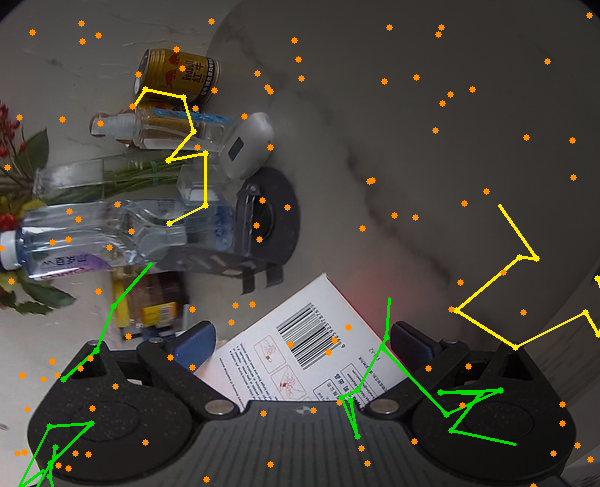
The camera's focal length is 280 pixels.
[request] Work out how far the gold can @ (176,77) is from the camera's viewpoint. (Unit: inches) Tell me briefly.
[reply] About 9.3 inches from the camera.
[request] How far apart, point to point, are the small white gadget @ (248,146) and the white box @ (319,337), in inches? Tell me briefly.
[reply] That's roughly 6.1 inches.
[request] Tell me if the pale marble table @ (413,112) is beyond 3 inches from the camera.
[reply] yes
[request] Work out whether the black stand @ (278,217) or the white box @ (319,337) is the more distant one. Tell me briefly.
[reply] The black stand is further.
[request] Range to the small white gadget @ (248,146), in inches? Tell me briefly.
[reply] It's 7.8 inches away.
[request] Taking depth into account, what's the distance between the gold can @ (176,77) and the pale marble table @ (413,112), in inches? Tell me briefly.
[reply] Approximately 10.0 inches.
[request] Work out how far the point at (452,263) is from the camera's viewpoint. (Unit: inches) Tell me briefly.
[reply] The camera is 5.1 inches from the point at (452,263).
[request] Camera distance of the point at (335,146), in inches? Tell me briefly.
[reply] Maybe 6.8 inches.
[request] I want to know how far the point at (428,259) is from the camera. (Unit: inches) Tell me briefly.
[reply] The point at (428,259) sits about 5.4 inches away.
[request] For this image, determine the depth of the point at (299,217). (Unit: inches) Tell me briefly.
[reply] I'd estimate 7.9 inches.
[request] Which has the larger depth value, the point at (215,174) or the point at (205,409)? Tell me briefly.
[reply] I'd go with the point at (215,174).
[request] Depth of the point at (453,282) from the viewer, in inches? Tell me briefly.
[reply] Close to 5.1 inches.
